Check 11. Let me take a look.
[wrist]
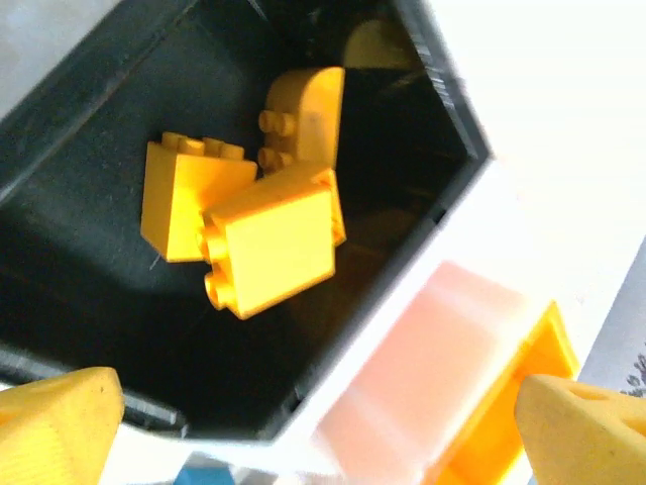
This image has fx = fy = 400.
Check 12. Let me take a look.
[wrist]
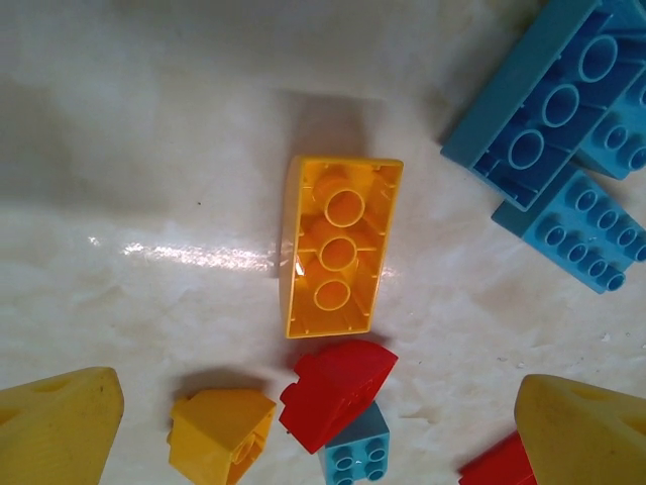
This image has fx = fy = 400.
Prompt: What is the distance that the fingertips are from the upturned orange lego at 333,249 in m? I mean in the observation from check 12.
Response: The upturned orange lego at 333,249 is located 0.051 m from the end effector's fingertips.

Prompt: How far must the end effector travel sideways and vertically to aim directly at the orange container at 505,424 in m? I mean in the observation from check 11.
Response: In the plane normal to the approach direction, the tool must move to align with the orange container at 505,424 by 0.138 m right and 0.175 m down.

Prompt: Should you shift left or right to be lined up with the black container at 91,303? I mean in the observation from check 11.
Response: Relative to the end effector, the black container at 91,303 falls on the left.

